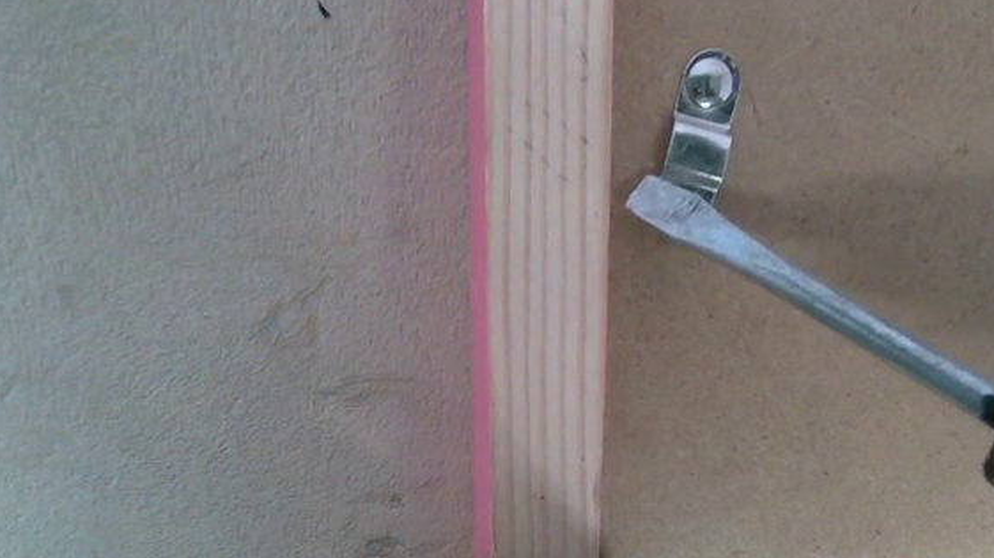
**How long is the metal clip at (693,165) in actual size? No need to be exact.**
17 millimeters

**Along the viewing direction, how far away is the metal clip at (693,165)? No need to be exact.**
88 millimeters

